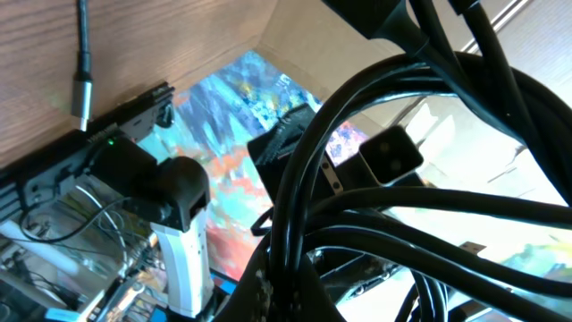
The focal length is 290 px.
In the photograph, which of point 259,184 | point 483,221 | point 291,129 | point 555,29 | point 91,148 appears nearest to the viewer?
point 291,129

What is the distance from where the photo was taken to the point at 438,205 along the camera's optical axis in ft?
0.307

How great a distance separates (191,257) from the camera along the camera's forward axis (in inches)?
15.31

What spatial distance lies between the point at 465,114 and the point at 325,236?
77.2cm

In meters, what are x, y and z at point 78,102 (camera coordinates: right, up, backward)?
(-0.223, 0.063, -0.307)

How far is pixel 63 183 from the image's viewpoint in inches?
12.97

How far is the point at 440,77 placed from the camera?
0.099 meters

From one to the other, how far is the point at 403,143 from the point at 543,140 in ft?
0.469

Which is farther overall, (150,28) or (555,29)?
(555,29)

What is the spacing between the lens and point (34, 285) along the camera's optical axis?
6.541ft

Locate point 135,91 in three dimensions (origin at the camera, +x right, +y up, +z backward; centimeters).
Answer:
(-21.3, 9.8, -40.6)

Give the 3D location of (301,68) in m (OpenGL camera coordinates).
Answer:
(0.041, 0.256, -0.802)

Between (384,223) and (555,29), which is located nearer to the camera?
(384,223)

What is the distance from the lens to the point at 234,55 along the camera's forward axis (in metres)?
0.689

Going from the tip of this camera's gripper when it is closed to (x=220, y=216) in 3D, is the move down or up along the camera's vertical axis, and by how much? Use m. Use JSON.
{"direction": "down", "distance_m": 0.222}

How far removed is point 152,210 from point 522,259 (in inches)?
43.28

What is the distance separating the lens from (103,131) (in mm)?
354

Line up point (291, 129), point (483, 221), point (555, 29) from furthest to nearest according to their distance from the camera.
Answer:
point (483, 221) > point (555, 29) > point (291, 129)

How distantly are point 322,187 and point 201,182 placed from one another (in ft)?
0.616

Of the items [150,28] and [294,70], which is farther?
[294,70]

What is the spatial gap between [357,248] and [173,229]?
0.301 m

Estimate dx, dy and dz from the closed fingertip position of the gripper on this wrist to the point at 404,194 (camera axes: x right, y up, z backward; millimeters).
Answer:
(40, 23, -2)

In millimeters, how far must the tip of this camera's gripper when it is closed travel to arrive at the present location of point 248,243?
1391

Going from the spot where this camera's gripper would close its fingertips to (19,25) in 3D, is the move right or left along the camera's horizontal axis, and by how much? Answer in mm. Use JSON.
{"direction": "left", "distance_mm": 196}

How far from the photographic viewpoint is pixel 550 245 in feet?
2.778

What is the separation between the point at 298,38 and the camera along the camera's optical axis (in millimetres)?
758

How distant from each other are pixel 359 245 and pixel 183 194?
0.284m
